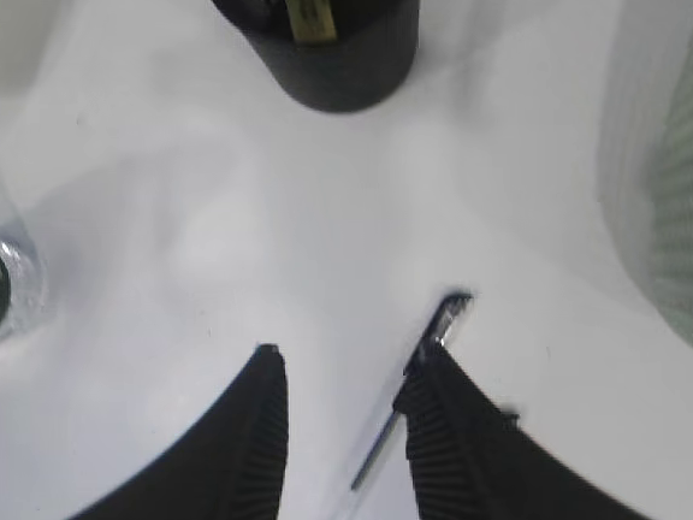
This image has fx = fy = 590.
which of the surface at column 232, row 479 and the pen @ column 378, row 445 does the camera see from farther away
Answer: pen @ column 378, row 445
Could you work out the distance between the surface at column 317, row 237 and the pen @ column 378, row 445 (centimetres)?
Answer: 10.9
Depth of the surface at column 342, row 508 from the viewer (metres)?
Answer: 0.303
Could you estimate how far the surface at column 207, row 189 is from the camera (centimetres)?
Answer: 31.3
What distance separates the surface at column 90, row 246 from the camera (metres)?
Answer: 0.320
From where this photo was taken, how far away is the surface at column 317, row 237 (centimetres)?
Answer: 30.5
